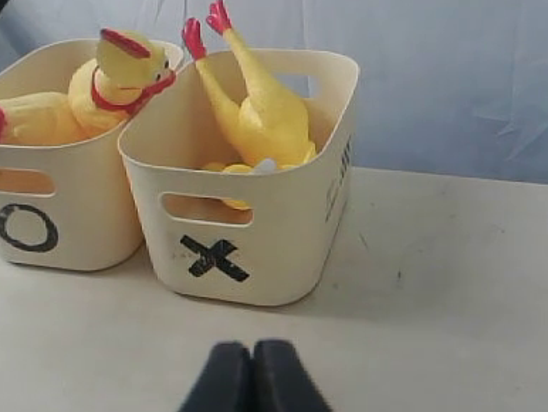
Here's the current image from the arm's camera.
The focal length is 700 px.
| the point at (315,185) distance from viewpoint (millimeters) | 545 |
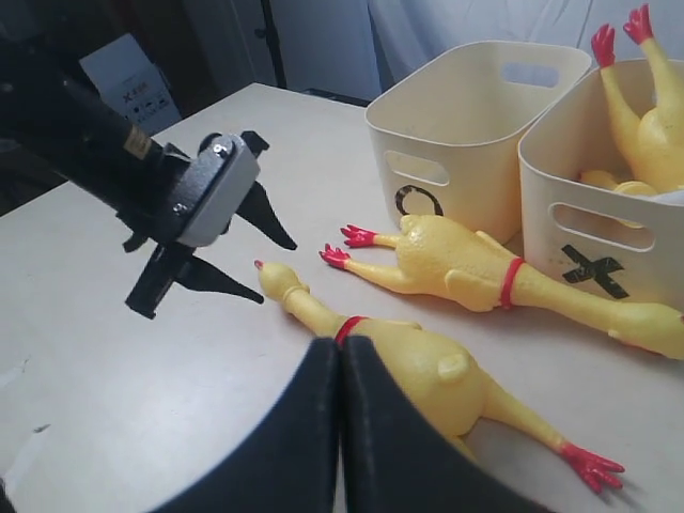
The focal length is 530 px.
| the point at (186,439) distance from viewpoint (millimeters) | 462 |
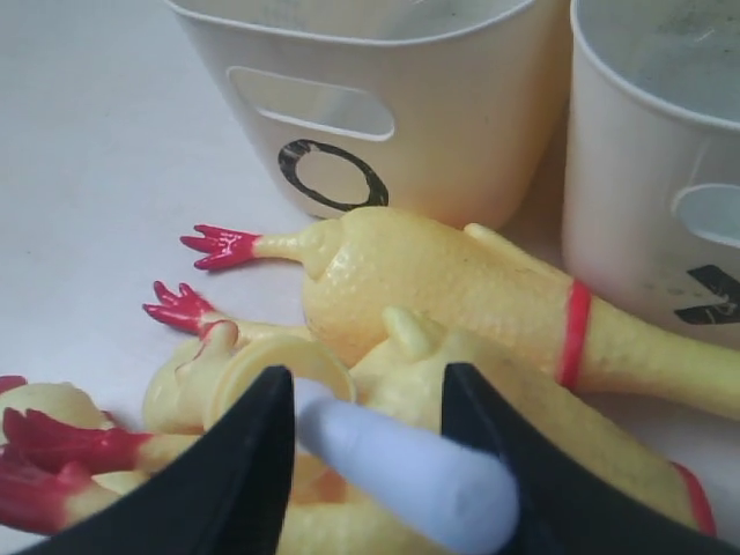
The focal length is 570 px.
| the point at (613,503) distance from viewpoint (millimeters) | 69 |
